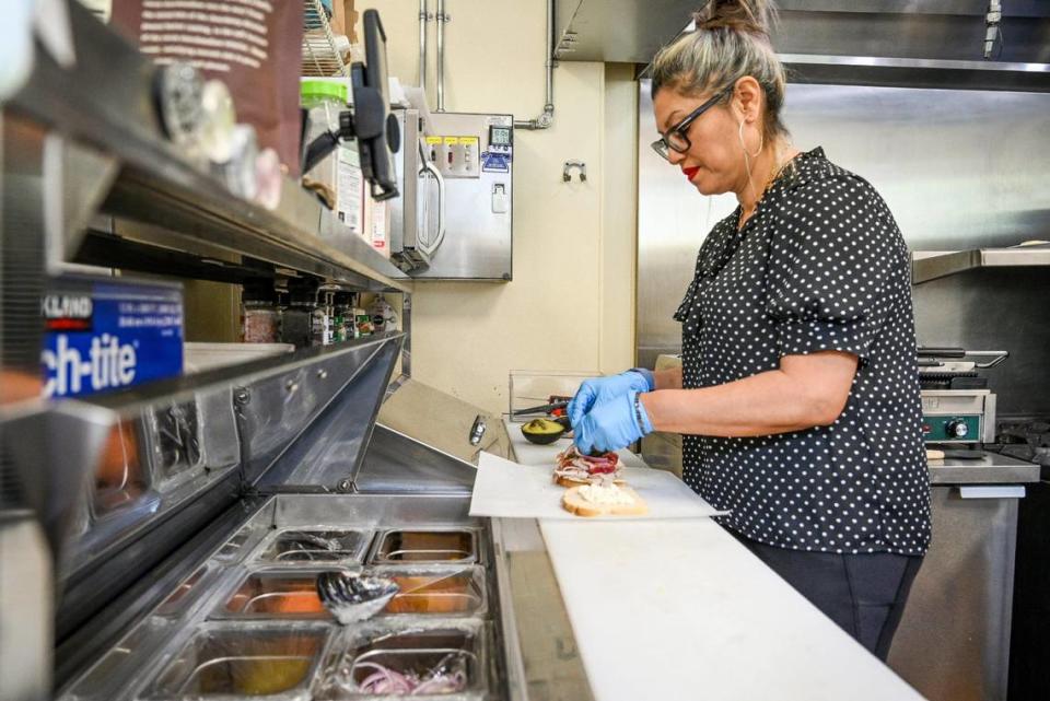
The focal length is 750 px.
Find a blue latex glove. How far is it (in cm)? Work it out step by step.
Location: (613, 424)
Opposite edges: (574, 441), (644, 410)
Size in the image = sqrt((644 - 574)^2 + (441 - 410)^2) = 77 px
Physical size: about 12.0 cm
Depth = focal length * physical size / size in the image = 750 * 12.0 / 77 = 116.9 cm
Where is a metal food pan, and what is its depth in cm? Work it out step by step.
Location: (245, 662)
Opposite edges: (140, 697), (326, 649)
Size in the image = sqrt((326 - 140)^2 + (697 - 649)^2) = 192 px
Physical size: about 20.0 cm
Depth = focal length * physical size / size in the image = 750 * 20.0 / 192 = 78.1 cm
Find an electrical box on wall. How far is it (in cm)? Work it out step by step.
Location: (454, 197)
Opposite edges: (450, 278), (458, 114)
Size in the image = sqrt((458 - 450)^2 + (278 - 114)^2) = 164 px
Physical size: about 43.3 cm
Depth = focal length * physical size / size in the image = 750 * 43.3 / 164 = 198.0 cm
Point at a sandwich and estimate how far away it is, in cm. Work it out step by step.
Location: (604, 500)
Opposite edges: (561, 498), (644, 502)
Size in the image = sqrt((644 - 561)^2 + (502 - 498)^2) = 83 px
Physical size: about 12.5 cm
Depth = focal length * physical size / size in the image = 750 * 12.5 / 83 = 113.0 cm
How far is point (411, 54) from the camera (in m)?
2.062
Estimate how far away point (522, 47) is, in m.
2.091
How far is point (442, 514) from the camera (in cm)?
113.9
